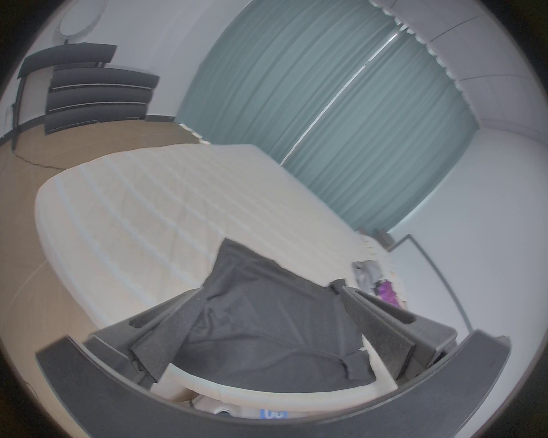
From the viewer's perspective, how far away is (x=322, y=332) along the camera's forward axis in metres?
0.343

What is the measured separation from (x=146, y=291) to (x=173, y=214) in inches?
7.49

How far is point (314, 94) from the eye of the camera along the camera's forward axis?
1.217 metres

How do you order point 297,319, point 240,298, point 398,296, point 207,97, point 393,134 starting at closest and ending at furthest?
1. point 240,298
2. point 297,319
3. point 398,296
4. point 393,134
5. point 207,97

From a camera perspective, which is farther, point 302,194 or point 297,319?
point 302,194

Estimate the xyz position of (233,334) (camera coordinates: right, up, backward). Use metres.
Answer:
(-0.071, -0.210, -0.225)

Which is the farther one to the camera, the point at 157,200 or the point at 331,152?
the point at 331,152

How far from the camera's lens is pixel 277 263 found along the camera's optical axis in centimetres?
41.4

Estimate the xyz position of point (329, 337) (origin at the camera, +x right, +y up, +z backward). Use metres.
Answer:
(0.165, -0.342, -0.342)

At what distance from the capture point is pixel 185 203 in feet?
1.211

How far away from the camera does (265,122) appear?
146.4 cm

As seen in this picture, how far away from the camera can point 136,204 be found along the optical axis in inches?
10.44

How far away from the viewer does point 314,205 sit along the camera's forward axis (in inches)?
44.69

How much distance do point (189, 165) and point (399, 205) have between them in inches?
87.85

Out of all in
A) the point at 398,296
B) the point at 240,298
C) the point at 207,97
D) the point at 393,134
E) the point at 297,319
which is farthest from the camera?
the point at 207,97

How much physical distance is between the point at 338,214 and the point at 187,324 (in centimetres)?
195.1

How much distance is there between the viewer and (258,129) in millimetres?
1513

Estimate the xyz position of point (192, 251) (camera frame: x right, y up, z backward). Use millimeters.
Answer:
(-173, -71, -295)

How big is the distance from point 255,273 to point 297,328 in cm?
17.2

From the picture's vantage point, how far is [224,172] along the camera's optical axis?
610 mm

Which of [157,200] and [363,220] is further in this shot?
[363,220]

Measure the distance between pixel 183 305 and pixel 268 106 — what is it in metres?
1.820

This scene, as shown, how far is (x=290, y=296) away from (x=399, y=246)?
72.68 inches
